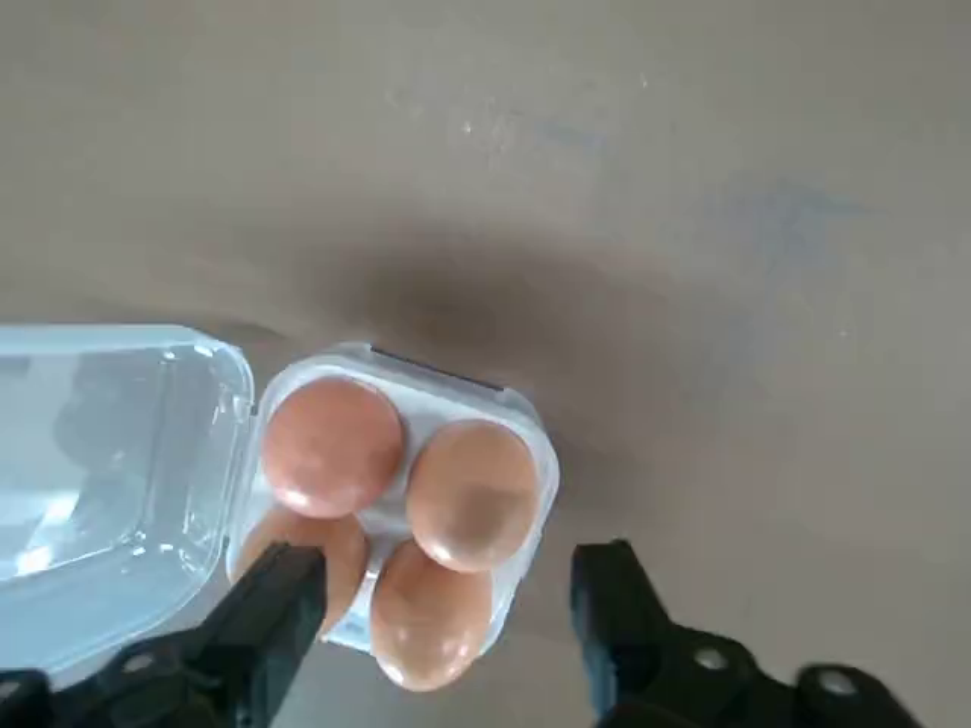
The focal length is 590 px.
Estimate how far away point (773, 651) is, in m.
0.256
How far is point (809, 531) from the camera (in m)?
0.240
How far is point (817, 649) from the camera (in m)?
0.256
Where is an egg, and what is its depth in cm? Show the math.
Position in the image: (430, 610)
Endpoints: (373, 599), (481, 646)
Size in pixels = sqrt((481 - 373)^2 + (646 - 599)^2) = 118 px
Actual size ≈ 4.0 cm
Depth = focal length * actual size / size in pixels = 590 * 4.0 / 118 = 20.0 cm
